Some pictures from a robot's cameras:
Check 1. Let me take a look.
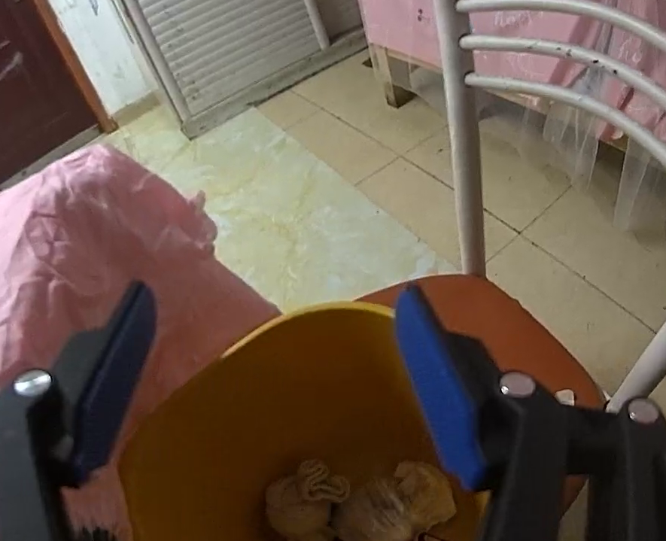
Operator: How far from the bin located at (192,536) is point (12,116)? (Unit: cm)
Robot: approx 242.9cm
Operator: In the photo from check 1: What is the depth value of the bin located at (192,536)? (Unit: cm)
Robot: Around 29.2cm.
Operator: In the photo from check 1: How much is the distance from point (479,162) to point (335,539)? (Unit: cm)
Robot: Roughly 40.3cm.
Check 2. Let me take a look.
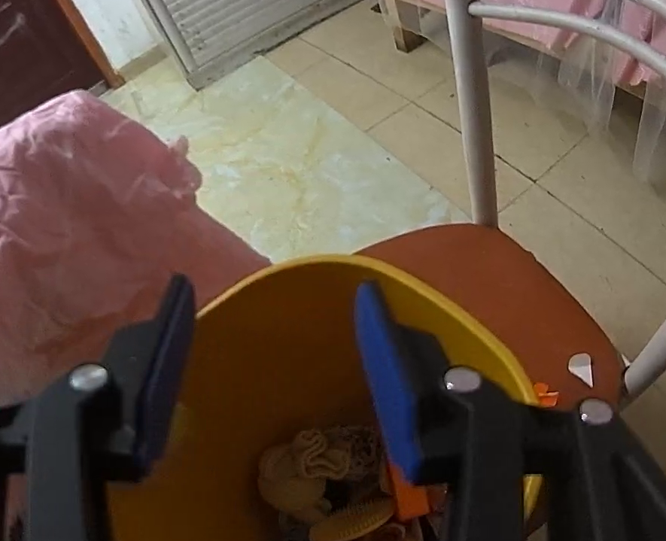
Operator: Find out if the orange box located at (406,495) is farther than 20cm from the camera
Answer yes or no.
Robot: Yes.
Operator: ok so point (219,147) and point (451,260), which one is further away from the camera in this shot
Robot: Farther: point (219,147)
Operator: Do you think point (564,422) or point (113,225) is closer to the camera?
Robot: Point (564,422) is nearer the lens.
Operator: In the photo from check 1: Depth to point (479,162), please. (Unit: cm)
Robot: 46.6cm or so.
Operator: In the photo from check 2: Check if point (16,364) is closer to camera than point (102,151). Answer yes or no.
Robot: Yes.
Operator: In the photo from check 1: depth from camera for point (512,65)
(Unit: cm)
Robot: The camera is 101.7cm from point (512,65).
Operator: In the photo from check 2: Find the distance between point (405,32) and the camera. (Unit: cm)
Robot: Depth: 144.1cm.
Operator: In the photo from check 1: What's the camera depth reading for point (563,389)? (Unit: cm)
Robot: Roughly 43.0cm from the viewpoint.
